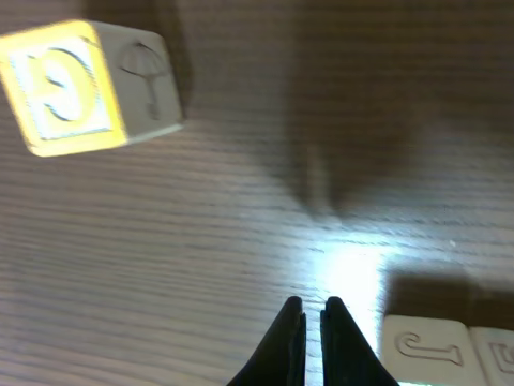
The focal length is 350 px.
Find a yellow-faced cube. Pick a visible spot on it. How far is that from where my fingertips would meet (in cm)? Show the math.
Where the fingertips would meet: at (306, 316), depth ≈ 9.5 cm
Yellow-faced cube: at (85, 70), depth ≈ 8.4 cm
Ahead = object depth − fingertip depth = 8.4 − 9.5 = -1.1 cm
Right of the fingertips ≈ -5.4 cm
Down from the fingertips ≈ -6.4 cm
Straight-line distance = √(ahead² + right² + down²) = √((-1.1)² + (-5.4)² + (-6.4)²) = 8.4 cm
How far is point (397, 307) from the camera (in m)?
0.126
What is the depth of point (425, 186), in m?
0.111
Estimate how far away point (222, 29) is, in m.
0.105
